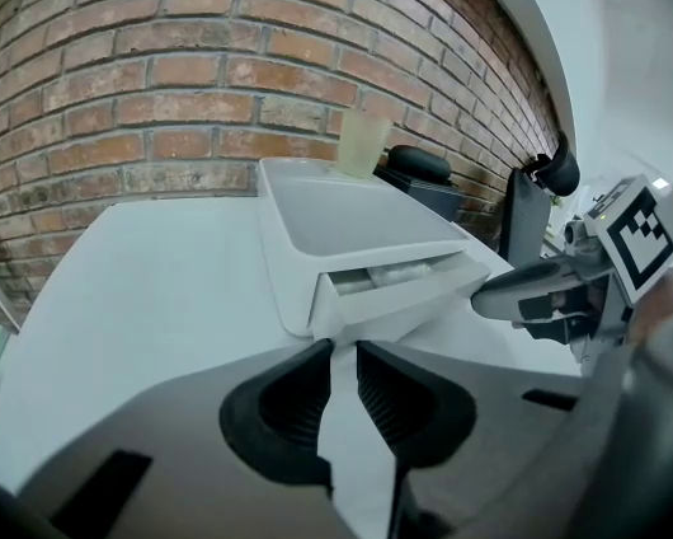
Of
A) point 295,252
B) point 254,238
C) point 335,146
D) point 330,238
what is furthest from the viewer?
point 335,146

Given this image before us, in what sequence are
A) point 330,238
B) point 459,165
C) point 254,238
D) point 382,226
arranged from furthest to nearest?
point 459,165 → point 254,238 → point 382,226 → point 330,238

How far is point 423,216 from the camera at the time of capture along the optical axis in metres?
0.205

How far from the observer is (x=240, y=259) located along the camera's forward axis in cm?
20.6

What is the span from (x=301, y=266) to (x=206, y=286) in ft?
0.411

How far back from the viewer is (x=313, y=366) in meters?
0.092

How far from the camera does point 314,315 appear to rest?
13.9 centimetres

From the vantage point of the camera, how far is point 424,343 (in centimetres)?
17.6

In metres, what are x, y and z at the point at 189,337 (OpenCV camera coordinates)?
(-0.117, 0.057, 0.130)

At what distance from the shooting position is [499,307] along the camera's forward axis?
147 mm

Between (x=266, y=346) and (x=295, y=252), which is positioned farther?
(x=266, y=346)

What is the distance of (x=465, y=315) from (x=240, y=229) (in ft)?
1.066

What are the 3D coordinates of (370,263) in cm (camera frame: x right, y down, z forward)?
(2.2, -0.4, 12.2)

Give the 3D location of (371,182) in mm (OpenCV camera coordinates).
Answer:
(53, -130, 266)

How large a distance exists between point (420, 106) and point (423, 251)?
0.408 metres

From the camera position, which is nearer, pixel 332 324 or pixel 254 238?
pixel 332 324

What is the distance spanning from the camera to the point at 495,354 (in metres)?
0.181

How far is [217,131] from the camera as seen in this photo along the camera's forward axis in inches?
9.15

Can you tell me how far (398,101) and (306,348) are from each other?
18.05 inches

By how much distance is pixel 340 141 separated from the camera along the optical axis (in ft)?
0.810

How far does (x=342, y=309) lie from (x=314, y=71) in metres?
0.365

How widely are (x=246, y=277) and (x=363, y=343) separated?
0.140 meters
